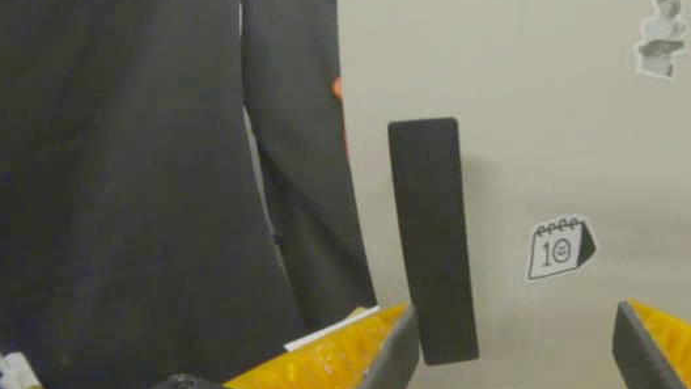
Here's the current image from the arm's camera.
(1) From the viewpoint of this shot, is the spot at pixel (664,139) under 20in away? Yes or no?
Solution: yes
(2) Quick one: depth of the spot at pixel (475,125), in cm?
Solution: 19.8cm
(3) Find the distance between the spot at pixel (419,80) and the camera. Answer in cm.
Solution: 19.3cm
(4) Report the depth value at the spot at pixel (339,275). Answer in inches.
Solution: 41.1in
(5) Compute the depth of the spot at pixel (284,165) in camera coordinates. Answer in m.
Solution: 1.046m
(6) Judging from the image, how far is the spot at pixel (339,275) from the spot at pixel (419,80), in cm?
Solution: 90.1cm
